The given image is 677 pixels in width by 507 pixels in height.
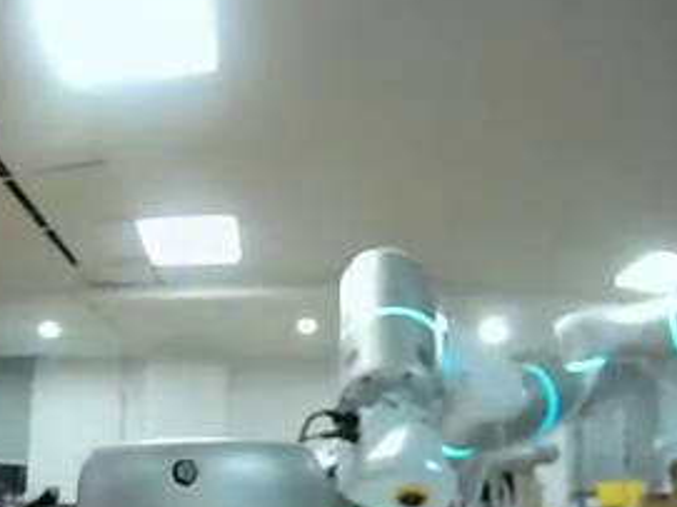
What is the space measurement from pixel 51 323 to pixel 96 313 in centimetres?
51.5

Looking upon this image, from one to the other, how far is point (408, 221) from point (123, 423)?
324.6cm

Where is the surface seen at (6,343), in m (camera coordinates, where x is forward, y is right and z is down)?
(4.414, -3.234, 0.753)

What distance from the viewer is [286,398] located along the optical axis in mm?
4908

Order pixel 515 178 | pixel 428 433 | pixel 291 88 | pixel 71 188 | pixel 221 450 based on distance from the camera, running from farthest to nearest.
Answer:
pixel 515 178, pixel 71 188, pixel 291 88, pixel 428 433, pixel 221 450

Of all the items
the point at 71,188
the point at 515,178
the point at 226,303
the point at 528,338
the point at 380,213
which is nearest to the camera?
the point at 71,188

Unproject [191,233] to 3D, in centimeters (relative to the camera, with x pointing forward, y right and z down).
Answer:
(324.5, -90.9, -14.1)

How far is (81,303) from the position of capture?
3858 mm

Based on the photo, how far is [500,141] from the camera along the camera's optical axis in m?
2.586

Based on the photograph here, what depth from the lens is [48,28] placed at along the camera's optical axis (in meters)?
1.601

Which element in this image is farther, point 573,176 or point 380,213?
point 380,213

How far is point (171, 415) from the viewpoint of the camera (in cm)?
462.4

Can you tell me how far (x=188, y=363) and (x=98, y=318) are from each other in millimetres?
1085

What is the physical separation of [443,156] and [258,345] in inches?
121.44

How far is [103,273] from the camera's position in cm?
361.1

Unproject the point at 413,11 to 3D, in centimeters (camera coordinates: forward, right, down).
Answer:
(185.3, 32.1, -92.6)

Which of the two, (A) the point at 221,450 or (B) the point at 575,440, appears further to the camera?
(B) the point at 575,440

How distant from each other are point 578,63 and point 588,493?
3.969 meters

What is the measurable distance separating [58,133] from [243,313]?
8.086ft

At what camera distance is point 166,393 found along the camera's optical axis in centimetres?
471.2

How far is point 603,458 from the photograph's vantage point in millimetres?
4303

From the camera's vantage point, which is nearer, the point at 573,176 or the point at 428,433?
the point at 428,433

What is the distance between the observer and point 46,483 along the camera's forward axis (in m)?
4.059
